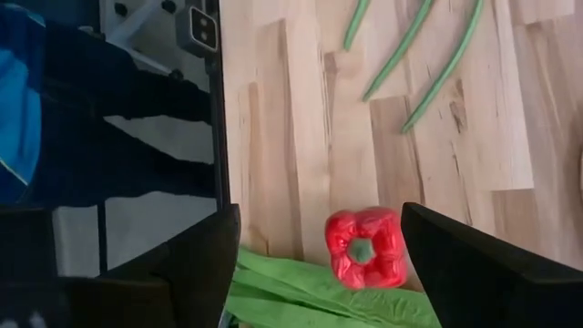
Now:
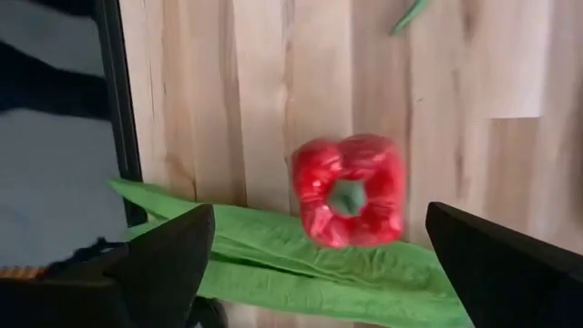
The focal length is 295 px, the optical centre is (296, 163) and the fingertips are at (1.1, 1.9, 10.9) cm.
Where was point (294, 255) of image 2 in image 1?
[334, 299]
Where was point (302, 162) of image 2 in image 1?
[330, 226]
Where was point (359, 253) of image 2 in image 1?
[385, 300]
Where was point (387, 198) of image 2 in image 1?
[389, 251]
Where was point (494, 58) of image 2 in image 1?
[484, 145]
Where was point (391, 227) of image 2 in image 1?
[394, 273]
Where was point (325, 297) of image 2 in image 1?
out of view
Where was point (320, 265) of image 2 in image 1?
[353, 307]
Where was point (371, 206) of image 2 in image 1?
[378, 257]
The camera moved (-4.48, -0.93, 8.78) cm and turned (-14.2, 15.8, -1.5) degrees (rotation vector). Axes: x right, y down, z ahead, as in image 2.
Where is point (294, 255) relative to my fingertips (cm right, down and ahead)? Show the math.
In image 1: (334, 299)
Lens distortion: small
Without the rotation = (334, 299) rotated by (14.2, -15.8, 1.5) degrees = (250, 218)
Disparity in x = 250 - 294 = -44 px
Pixels from centre = 250 - 296 = -46 px
Depth = (focal length * move right - pixels from centre * move ahead) / disparity = (295 * (-4.48) - (-46) * 8.78) / (-44) = (-1321.6 - (-403.88)) / (-44) = -917.72 / (-44) = 20.9 cm
Right of the camera = (x - centre x) * depth / focal length = (294 - 296) * 20.9 / 295 = -0.1 cm
Down from the camera = (y - centre y) * depth / focal length = (255 - 163) * 20.9 / 295 = 6.5 cm
Offset = (right, down, depth) - fingertips = (-0.1, 6.5, 20.9) - (1.1, 1.9, 10.9) = (-1.2, 4.6, 10.0) cm
Is that point where the fingertips would close? no
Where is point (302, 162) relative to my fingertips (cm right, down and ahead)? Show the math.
In image 1: (330, 226)
Lens distortion: small
Without the rotation = (330, 226) rotated by (14.2, -15.8, 1.5) degrees = (247, 151)
Disparity in x = 247 - 302 = -55 px
Pixels from centre = 247 - 296 = -49 px
Depth = (focal length * move right - pixels from centre * move ahead) / disparity = (295 * (-4.48) - (-49) * 8.78) / (-55) = (-1321.6 - (-430.22)) / (-55) = -891.38 / (-55) = 16.2 cm
Right of the camera = (x - centre x) * depth / focal length = (302 - 296) * 16.2 / 295 = 0.3 cm
Down from the camera = (y - centre y) * depth / focal length = (162 - 163) * 16.2 / 295 = -0.1 cm
Offset = (right, down, depth) - fingertips = (0.3, -0.1, 16.2) - (1.1, 1.9, 10.9) = (-0.8, -2.0, 5.3) cm
Is that point where the fingertips would close? no
